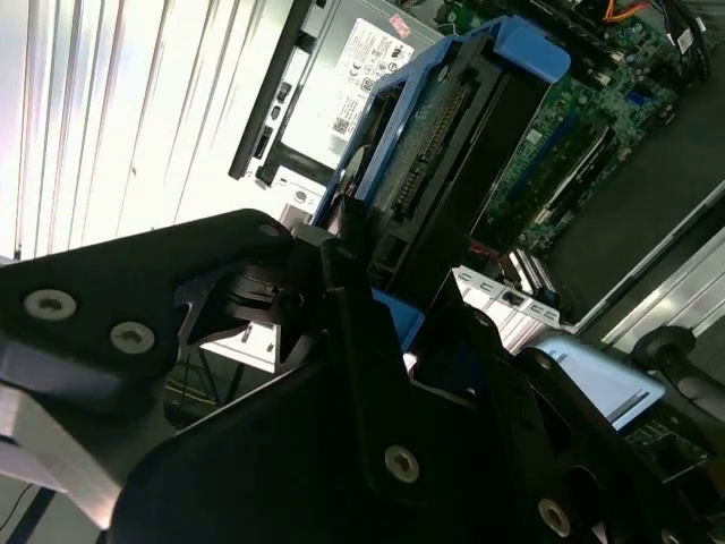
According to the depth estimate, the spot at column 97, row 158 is 52 centimetres from the camera.
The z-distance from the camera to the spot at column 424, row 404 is 9 centimetres.
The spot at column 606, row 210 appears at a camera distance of 46 centimetres.
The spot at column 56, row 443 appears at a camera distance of 6 centimetres.
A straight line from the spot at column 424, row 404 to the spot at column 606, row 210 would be 45 centimetres long.
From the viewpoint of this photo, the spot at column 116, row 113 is 49 centimetres away.
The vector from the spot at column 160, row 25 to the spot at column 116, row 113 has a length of 11 centimetres.
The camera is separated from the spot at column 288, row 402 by 7 centimetres.
